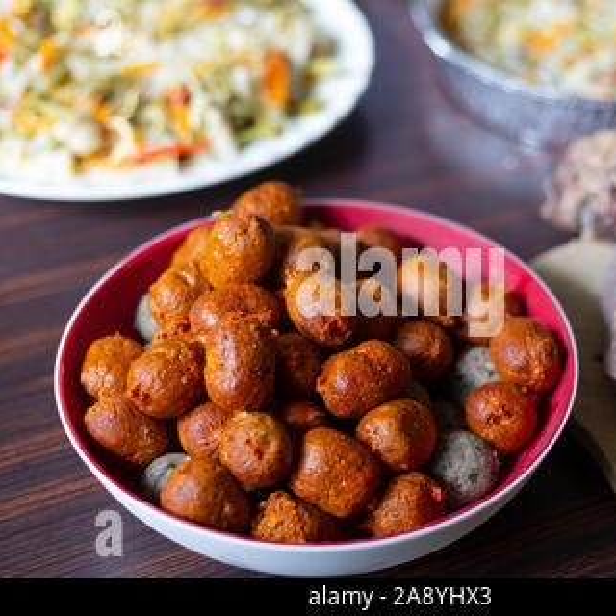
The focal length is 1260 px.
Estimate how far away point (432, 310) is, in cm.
62.0
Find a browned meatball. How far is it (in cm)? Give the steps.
Location: (239, 364)
Edge pixels: (237, 318), (241, 409)
Span in the image = sqrt((241 - 237)**2 + (409 - 318)**2) = 91 px
Real span ~ 3.9 cm
Depth = focal length * real span / span in the image = 1260 * 3.9 / 91 = 54.0 cm
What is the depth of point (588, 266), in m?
0.745
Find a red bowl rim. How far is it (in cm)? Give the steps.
Location: (312, 545)
Edge pixels: (54, 395), (574, 403)
Span in the image = sqrt((574 - 54)**2 + (403 - 395)**2) = 520 px
Real span ~ 22.2 cm
Depth = focal length * real span / span in the image = 1260 * 22.2 / 520 = 53.8 cm
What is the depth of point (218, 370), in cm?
54.5
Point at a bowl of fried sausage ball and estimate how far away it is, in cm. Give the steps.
Location: (314, 382)
Edge pixels: (56, 385), (576, 382)
Span in the image = sqrt((576 - 56)**2 + (385 - 382)**2) = 520 px
Real span ~ 23.7 cm
Depth = focal length * real span / span in the image = 1260 * 23.7 / 520 = 57.4 cm
